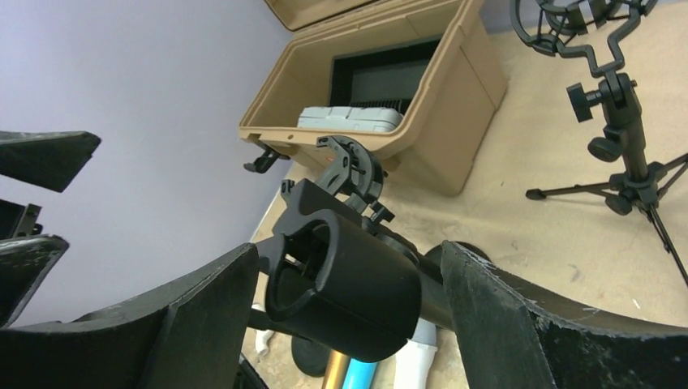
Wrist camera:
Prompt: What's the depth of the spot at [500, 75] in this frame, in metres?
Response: ~0.51 metres.

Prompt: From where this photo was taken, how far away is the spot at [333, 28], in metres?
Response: ~0.62 metres.

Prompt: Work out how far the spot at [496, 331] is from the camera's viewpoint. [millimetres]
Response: ~96 millimetres.

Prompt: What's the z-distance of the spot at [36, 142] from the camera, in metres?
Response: ~0.25 metres.

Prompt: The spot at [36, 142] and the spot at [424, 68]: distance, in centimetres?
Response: ~49 centimetres.

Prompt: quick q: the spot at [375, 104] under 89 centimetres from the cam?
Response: Yep.

